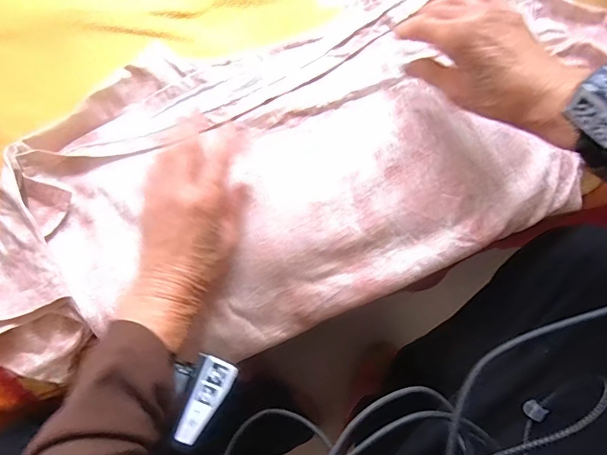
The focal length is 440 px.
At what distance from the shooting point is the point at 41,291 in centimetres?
34.7

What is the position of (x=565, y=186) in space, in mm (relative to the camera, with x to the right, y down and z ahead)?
(246, -37, 414)

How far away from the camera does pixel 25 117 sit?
1.394ft

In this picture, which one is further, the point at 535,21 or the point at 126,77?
the point at 535,21

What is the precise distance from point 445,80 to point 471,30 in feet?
0.137

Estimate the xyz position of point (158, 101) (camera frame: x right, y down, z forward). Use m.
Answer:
(-0.136, -0.116, 0.423)

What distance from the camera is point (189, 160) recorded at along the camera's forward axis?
0.355m

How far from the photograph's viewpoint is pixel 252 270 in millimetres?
383

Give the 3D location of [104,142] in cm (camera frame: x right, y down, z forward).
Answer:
(-18.1, -7.5, 40.7)

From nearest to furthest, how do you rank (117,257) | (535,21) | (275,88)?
(117,257) < (275,88) < (535,21)

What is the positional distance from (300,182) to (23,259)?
0.240 meters

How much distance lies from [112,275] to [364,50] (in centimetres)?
31.5

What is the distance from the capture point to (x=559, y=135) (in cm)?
31.9

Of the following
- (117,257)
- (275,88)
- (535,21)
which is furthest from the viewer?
(535,21)

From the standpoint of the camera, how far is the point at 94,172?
0.399m

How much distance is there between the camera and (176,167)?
0.354 metres

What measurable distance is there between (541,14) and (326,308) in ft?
1.271

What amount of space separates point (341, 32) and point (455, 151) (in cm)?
16.2

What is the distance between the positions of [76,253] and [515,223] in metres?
0.394

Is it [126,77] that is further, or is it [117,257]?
[126,77]

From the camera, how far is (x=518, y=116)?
33.1cm

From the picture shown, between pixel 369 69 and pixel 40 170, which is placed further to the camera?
pixel 369 69

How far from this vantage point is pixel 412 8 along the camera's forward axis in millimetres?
449
